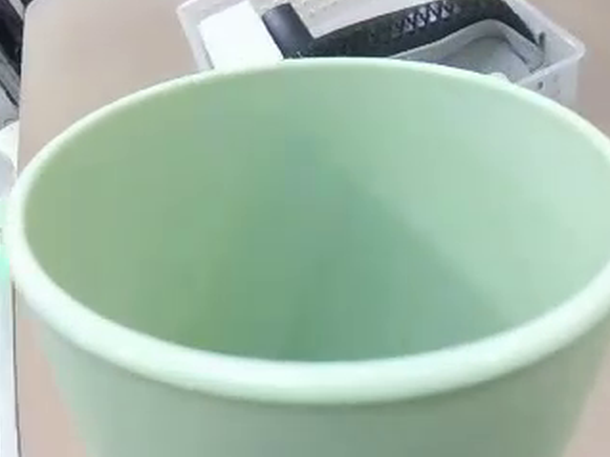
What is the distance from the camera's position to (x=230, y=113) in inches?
4.63

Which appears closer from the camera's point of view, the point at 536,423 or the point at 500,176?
the point at 536,423

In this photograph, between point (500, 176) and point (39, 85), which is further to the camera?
point (39, 85)

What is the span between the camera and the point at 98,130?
103 mm

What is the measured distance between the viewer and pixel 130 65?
68.2 centimetres

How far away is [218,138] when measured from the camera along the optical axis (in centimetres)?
11.9

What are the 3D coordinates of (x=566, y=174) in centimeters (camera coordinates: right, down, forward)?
(3.8, -0.8, 9.6)

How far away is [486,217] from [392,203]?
0.02m

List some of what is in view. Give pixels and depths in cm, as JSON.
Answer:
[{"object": "cup", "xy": [324, 314], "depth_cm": 13.9}]

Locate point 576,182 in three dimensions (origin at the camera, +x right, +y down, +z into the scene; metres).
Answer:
(0.039, -0.006, 0.094)

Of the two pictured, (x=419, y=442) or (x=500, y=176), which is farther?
(x=500, y=176)

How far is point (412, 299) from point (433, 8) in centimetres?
29.5

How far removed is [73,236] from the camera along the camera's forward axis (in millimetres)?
99

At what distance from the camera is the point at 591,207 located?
0.09 m

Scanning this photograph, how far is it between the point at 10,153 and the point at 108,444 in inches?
36.63

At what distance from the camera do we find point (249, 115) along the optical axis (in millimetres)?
119

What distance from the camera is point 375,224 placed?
5.01 inches
